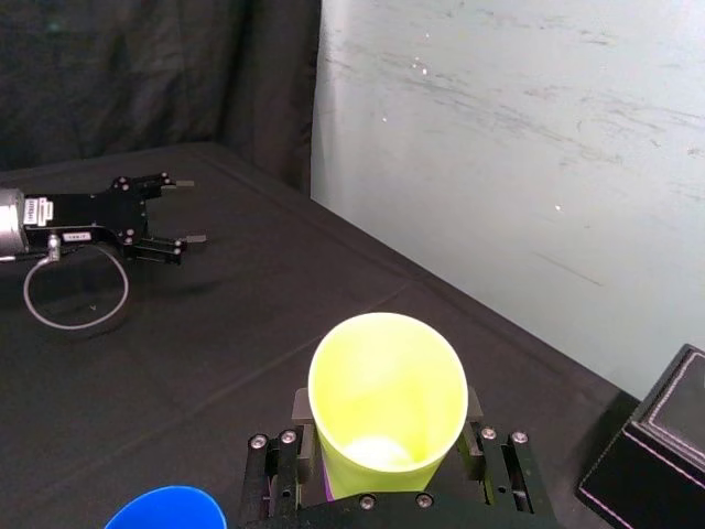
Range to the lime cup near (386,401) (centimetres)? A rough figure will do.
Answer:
19 centimetres.
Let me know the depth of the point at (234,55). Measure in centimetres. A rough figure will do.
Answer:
84 centimetres.
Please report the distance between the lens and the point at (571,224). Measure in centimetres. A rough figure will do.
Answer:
68 centimetres.
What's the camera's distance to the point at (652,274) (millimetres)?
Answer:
616 millimetres.
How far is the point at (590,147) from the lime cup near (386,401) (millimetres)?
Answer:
595 millimetres.
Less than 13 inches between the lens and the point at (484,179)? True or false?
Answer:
False.
